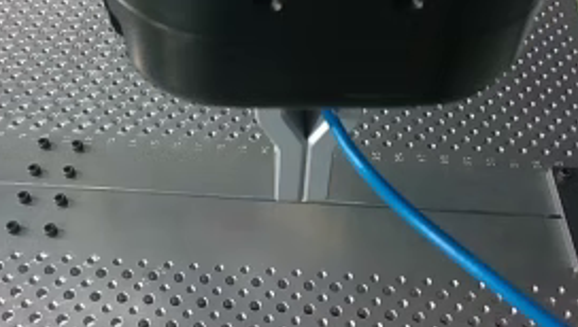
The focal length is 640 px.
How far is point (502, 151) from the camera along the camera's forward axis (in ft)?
1.941

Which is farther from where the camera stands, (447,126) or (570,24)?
(570,24)

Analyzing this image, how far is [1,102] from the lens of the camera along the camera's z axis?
0.596 m

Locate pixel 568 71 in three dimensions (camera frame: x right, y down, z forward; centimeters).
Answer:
(27.9, -9.2, 66.6)

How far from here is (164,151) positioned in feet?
1.867

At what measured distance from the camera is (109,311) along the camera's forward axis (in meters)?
0.474

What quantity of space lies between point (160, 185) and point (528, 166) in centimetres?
32.2

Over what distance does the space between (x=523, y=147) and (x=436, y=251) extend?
0.485ft

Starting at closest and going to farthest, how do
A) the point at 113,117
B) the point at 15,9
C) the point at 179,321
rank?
the point at 179,321
the point at 113,117
the point at 15,9

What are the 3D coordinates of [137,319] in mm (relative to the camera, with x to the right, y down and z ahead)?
(-111, 114, 466)

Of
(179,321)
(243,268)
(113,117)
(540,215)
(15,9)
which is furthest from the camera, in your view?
(15,9)

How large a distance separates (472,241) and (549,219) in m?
0.071

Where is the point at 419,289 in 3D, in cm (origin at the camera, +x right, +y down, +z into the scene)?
(9.9, 9.6, 49.8)

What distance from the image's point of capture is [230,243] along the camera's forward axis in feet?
1.683

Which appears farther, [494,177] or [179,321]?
[494,177]

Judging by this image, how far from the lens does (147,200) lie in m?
0.534

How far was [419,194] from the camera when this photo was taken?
21.88 inches

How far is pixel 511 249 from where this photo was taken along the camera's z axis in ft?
1.725

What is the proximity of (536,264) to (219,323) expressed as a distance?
0.251 metres

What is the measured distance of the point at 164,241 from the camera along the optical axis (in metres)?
0.510

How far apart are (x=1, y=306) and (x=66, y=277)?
5.0 cm

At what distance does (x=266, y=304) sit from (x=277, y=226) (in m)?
0.072
